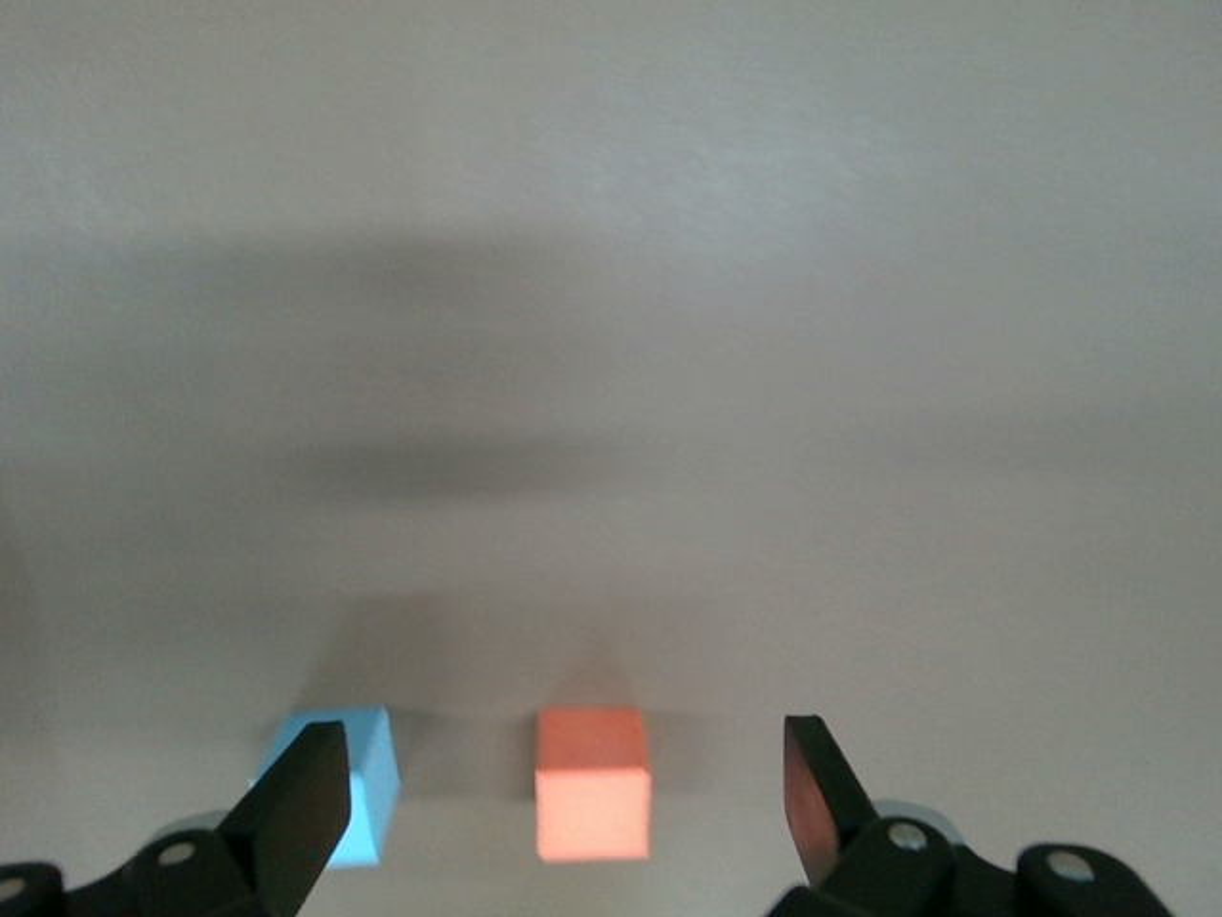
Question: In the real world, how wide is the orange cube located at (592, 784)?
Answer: approx. 6.4 cm

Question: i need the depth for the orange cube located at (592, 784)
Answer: approx. 40.6 cm

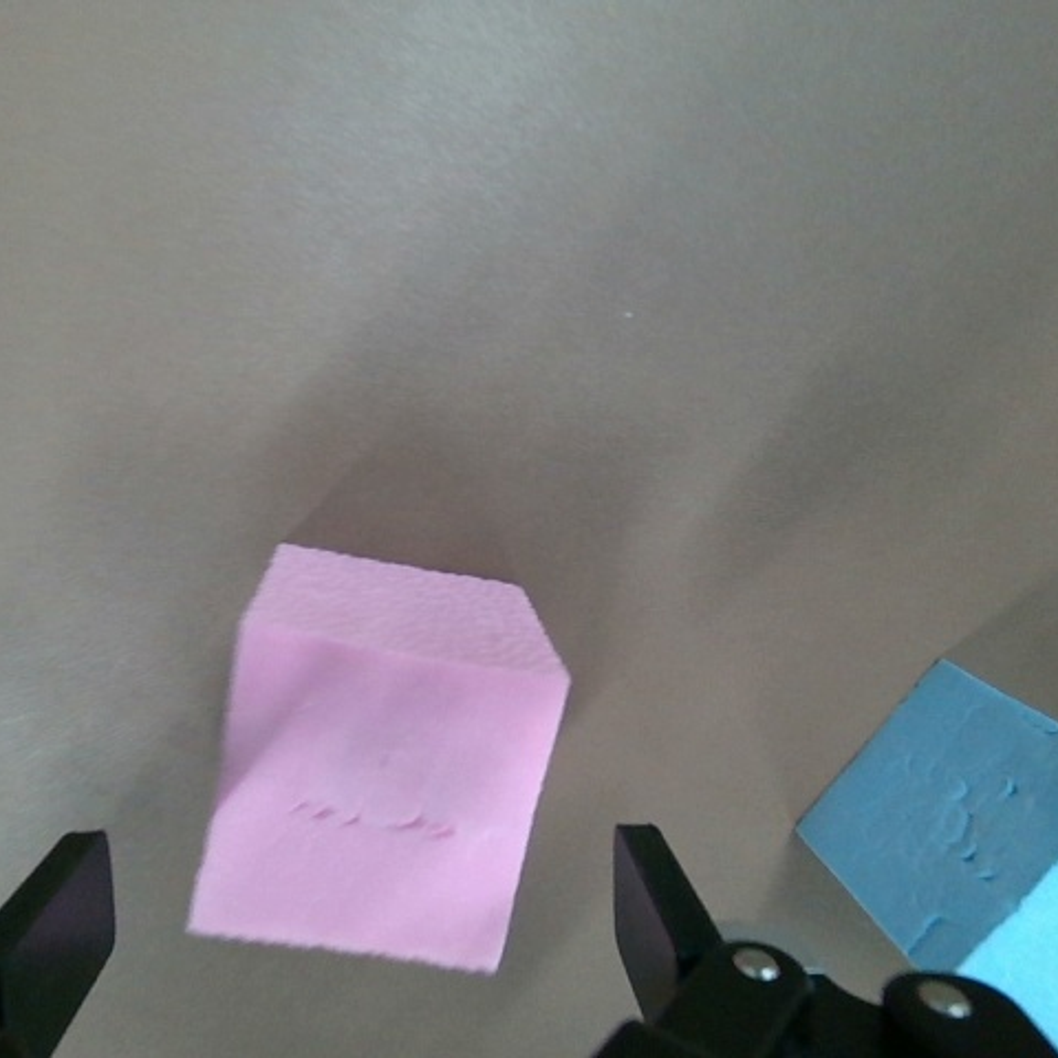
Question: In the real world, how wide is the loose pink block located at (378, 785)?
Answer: approx. 5.9 cm

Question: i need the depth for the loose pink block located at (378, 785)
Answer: approx. 15.6 cm

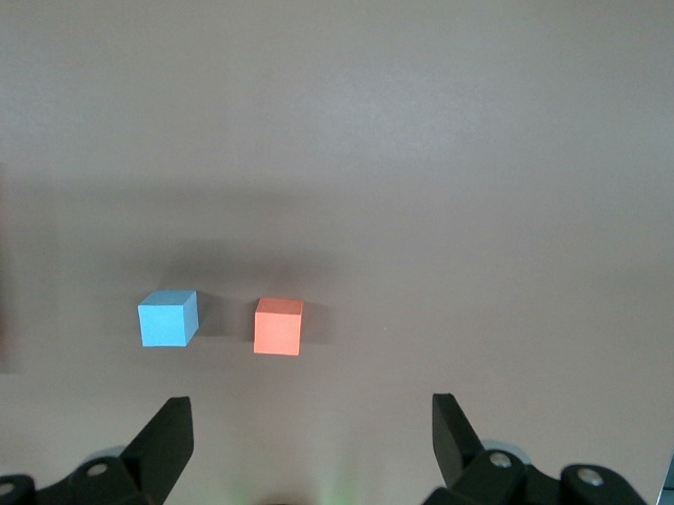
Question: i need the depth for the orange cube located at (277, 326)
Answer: approx. 55.0 cm

